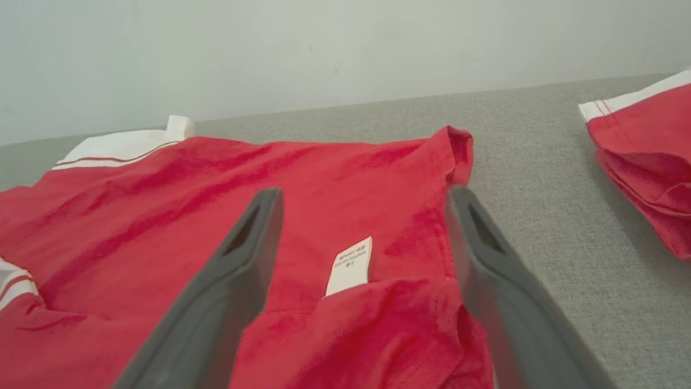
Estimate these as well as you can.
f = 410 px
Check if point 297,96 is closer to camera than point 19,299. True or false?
False.
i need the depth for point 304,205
Roughly 29.1 centimetres.
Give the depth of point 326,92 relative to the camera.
Roughly 60.3 centimetres.
